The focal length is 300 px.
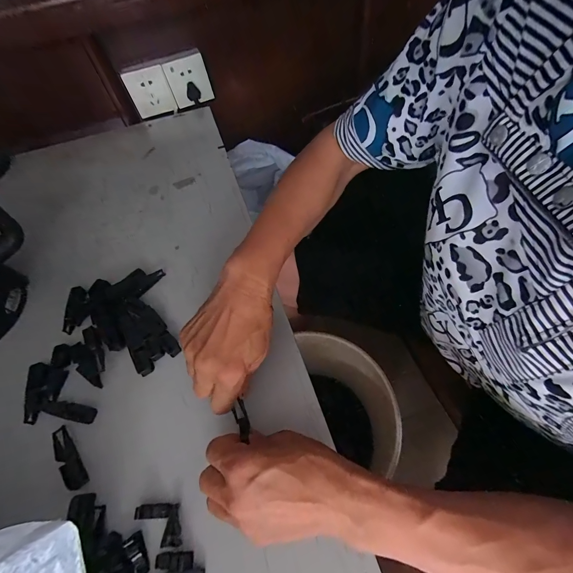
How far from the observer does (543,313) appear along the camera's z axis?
18.8 cm

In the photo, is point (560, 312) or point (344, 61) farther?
point (344, 61)

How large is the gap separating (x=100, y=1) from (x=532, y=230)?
2.334 ft

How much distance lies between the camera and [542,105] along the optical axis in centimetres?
15.9

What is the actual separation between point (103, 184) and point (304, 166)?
0.406 m

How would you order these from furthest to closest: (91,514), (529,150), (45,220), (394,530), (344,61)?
1. (344,61)
2. (45,220)
3. (91,514)
4. (394,530)
5. (529,150)

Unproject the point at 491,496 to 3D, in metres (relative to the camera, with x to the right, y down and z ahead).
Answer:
(0.156, 0.160, 0.228)

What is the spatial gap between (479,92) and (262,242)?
7.60 inches

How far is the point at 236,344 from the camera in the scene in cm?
25.4

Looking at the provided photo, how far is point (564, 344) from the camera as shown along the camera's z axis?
0.180m

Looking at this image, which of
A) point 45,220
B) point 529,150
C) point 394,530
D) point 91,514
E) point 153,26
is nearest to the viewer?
point 529,150

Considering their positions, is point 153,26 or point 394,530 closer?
point 394,530

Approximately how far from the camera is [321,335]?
1.863ft

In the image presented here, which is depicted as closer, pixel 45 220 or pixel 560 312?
pixel 560 312

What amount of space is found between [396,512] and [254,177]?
88.1 centimetres

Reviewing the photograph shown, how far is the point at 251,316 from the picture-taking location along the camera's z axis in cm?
26.4

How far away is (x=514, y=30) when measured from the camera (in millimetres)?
171

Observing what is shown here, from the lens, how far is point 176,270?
16.21 inches

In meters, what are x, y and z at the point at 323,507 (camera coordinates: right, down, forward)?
(0.025, 0.150, 0.204)

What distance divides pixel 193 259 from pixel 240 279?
179 millimetres

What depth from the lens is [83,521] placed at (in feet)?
0.855

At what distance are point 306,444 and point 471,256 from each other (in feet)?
0.632

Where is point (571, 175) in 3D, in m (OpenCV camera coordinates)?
(0.150, -0.059, 0.158)
